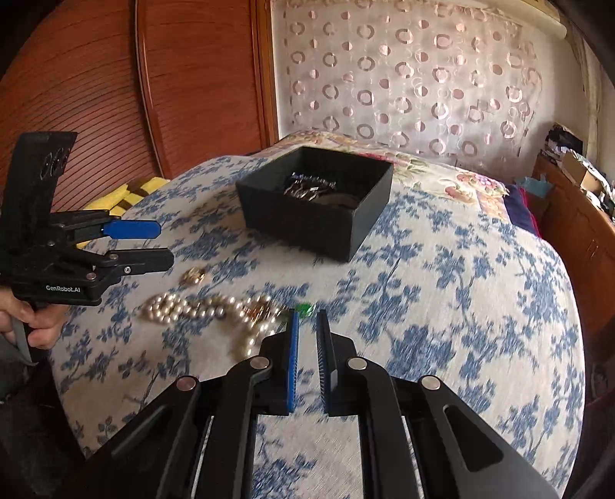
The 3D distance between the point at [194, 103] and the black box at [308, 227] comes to 1011 millimeters.
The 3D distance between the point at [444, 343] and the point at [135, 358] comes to 248 millimeters.
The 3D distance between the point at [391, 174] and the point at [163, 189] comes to 390 millimeters.
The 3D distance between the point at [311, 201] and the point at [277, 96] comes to 2393 millimeters.
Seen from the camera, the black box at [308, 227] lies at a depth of 207 millimeters.
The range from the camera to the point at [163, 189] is 374 millimeters.
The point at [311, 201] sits 186 millimeters from the camera.
